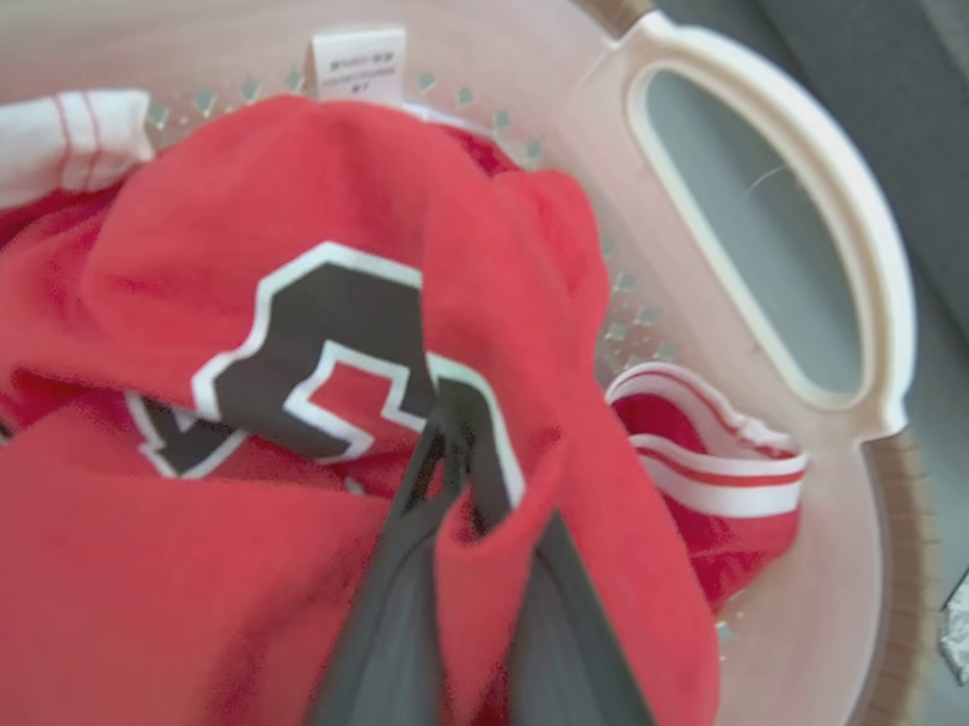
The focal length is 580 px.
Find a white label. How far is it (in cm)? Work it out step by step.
Pixel: (356, 57)
Edges: (314, 60), (403, 66)
Span in the image = √((403 - 314)² + (66 - 60)²) = 89 px
Physical span ≈ 2.6 cm
Distance from the camera = focal length × physical span / span in the image = 580 × 2.6 / 89 = 16.9 cm
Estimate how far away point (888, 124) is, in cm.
28.8
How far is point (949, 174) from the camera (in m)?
0.274
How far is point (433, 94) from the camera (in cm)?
18.0
